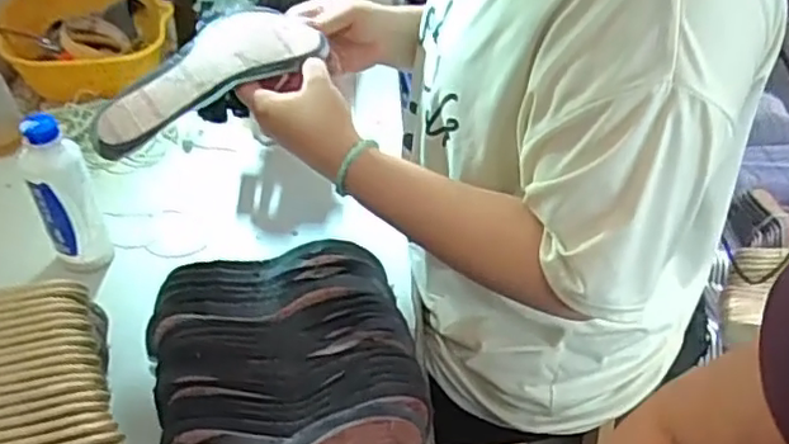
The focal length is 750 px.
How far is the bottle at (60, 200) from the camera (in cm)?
76.0
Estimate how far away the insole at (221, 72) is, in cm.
66.8
